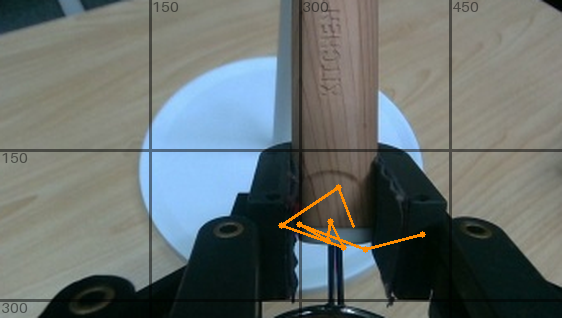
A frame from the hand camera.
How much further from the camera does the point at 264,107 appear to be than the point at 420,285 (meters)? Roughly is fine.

0.21 m

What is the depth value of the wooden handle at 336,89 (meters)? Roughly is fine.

0.10 m

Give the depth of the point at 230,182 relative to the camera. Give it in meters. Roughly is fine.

0.25 m

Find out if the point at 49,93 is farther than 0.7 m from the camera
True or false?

false

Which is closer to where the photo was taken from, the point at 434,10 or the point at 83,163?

the point at 83,163

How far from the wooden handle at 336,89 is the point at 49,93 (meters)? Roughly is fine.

0.29 m

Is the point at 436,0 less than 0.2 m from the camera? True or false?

false

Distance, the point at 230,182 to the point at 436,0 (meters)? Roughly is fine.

0.34 m

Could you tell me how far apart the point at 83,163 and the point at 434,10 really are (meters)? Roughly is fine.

0.39 m

